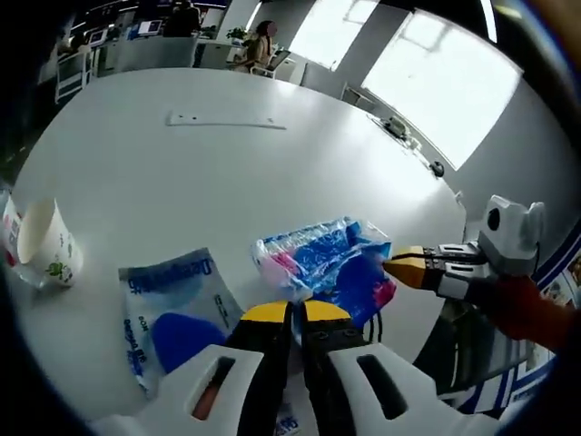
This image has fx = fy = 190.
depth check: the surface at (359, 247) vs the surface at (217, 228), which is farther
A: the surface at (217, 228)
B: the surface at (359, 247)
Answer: A: the surface at (217, 228)
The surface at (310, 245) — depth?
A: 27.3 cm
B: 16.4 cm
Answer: B: 16.4 cm
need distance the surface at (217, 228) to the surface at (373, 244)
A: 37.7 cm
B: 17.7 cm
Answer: B: 17.7 cm
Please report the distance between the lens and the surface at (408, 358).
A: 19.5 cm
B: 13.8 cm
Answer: A: 19.5 cm
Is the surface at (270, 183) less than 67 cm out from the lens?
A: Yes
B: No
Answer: A: Yes
